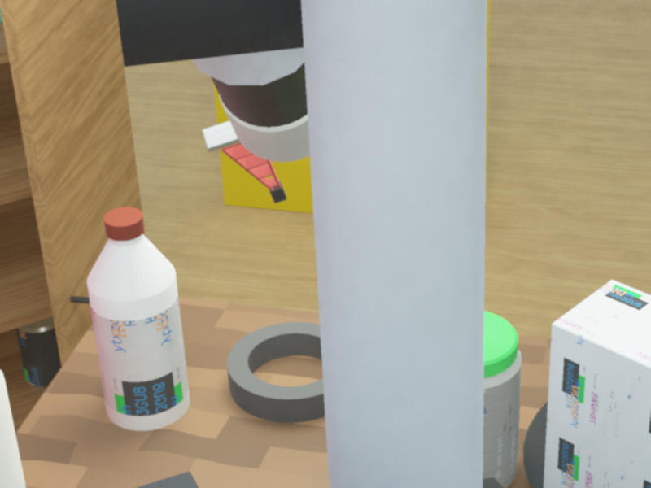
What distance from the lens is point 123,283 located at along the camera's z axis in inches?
42.48

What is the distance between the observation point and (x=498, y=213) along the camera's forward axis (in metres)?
2.959

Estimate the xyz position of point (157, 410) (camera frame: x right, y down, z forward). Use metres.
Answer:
(-0.136, 0.135, 1.137)

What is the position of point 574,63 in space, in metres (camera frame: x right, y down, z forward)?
(0.637, -0.461, 3.592)

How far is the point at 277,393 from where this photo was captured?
3.742ft

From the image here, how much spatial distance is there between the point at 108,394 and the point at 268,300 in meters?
1.571

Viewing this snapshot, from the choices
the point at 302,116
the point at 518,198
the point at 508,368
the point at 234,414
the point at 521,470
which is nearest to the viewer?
the point at 302,116

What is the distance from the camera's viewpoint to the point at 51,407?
1176 mm

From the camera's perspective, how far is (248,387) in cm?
114.9

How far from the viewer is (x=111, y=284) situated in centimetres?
108.1

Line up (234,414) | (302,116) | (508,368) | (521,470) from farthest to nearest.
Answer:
1. (234,414)
2. (521,470)
3. (508,368)
4. (302,116)

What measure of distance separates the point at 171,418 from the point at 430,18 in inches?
25.08

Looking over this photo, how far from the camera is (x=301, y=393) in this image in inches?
44.85

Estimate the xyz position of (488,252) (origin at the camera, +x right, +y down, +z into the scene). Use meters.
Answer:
(0.328, 0.017, 2.827)

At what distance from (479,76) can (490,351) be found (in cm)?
41.5

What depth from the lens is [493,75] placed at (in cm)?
355.3

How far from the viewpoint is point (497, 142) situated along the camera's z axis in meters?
3.235

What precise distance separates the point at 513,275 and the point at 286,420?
1657 mm

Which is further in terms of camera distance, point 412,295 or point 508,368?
point 508,368

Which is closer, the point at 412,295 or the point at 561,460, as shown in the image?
the point at 412,295

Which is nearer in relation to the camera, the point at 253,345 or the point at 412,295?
the point at 412,295

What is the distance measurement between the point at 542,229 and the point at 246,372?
180.7 cm

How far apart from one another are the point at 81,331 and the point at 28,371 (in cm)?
39.6
